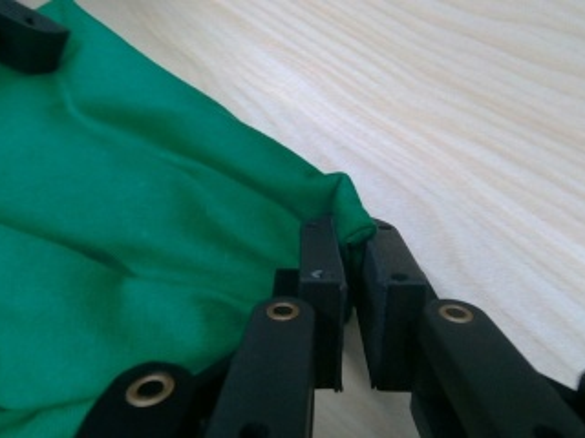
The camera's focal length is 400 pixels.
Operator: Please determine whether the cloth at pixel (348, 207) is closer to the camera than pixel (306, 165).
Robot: yes
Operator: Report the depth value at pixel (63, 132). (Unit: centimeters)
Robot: Depth: 13.4 centimeters.
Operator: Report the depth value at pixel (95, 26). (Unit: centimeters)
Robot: Looks like 16.9 centimeters.
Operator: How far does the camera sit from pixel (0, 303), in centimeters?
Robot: 9.6 centimeters, roughly.
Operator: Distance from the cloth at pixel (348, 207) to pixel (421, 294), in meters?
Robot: The distance is about 0.035 meters.
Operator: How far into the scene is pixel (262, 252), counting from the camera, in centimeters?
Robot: I'd say 10.2 centimeters.
